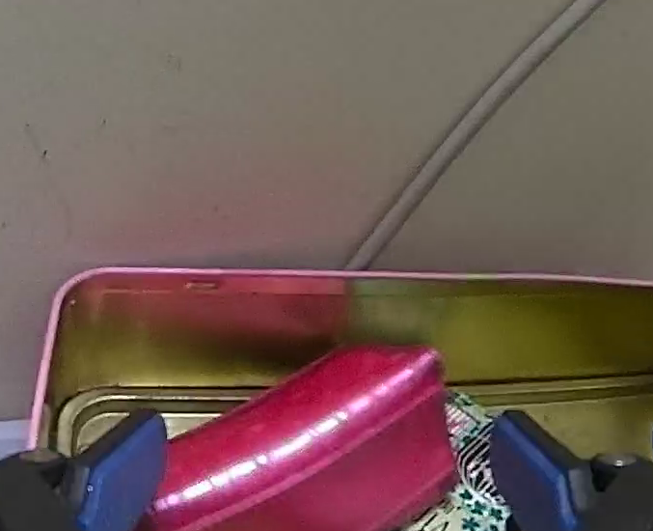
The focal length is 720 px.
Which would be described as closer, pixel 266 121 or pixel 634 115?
pixel 266 121

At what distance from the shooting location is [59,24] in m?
0.179

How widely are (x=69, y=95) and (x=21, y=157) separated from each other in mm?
24

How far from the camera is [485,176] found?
251 millimetres

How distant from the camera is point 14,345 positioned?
228 millimetres

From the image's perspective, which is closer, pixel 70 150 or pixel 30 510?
pixel 30 510

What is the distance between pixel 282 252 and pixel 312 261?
0.012 meters

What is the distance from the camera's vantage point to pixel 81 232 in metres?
0.215

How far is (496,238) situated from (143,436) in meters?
0.180

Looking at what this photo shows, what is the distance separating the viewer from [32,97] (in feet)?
0.614

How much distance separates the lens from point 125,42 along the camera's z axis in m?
0.188

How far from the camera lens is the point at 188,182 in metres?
0.217

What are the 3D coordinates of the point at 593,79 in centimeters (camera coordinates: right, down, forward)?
(9.6, -6.7, 24.2)

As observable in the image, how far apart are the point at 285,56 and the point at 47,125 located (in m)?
0.072

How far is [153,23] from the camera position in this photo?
0.615 ft

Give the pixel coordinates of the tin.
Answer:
(536, 310)

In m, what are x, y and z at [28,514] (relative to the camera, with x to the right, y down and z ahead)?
(-0.039, 0.032, 0.084)

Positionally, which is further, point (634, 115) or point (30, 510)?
point (634, 115)
